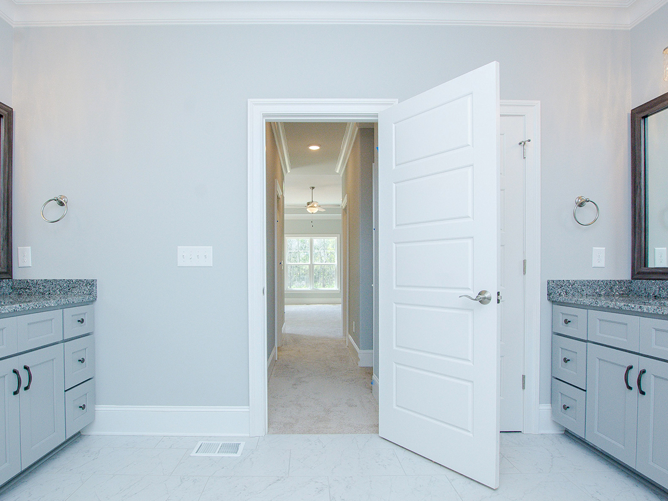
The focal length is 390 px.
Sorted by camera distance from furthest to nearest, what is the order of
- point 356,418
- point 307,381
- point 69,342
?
point 307,381 → point 356,418 → point 69,342

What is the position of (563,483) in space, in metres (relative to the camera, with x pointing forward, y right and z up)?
(1.87, 1.09, -1.11)

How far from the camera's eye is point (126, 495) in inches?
69.9

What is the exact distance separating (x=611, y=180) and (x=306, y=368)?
9.73ft

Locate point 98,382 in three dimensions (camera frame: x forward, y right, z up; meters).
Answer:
(2.39, -1.43, -0.80)

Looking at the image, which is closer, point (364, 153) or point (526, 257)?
point (526, 257)

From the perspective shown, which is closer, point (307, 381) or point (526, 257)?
point (526, 257)

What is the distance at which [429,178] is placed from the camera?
2066mm

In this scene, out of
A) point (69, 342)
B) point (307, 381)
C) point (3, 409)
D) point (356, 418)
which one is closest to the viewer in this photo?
point (3, 409)

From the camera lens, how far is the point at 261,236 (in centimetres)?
239

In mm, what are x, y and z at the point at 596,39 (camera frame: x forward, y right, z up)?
(2424, 1620, 1299)

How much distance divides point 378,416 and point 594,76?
2565 millimetres

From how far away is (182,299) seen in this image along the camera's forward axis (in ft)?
7.83

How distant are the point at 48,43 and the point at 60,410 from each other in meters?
2.15

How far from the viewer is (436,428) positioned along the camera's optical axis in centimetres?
203

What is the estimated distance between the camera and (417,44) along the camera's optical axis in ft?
7.83

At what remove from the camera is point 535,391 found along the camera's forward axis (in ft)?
7.84

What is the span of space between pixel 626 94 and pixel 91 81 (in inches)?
129

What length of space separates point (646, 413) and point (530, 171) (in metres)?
1.38

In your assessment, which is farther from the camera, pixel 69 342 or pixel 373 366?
pixel 373 366

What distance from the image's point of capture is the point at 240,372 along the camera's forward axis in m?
2.38

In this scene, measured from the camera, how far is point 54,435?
6.63 feet

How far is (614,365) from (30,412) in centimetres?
283
